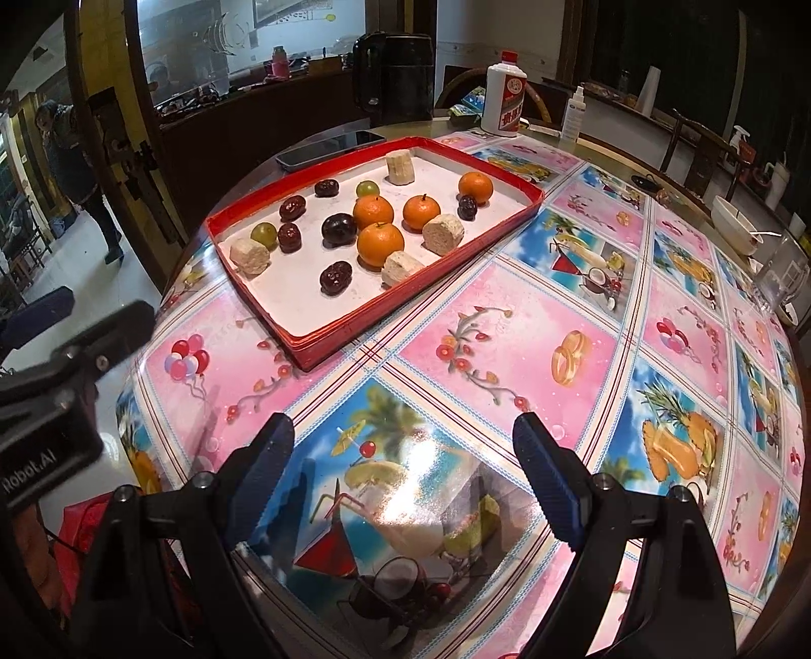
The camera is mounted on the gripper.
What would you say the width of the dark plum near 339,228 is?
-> 29 millimeters.
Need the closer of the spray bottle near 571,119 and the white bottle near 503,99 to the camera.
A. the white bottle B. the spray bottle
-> A. the white bottle
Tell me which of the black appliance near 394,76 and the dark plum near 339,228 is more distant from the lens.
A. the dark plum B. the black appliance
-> B. the black appliance
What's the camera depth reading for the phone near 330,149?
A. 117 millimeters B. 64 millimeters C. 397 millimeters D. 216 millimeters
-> C. 397 millimeters
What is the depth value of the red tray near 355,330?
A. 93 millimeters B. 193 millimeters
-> B. 193 millimeters
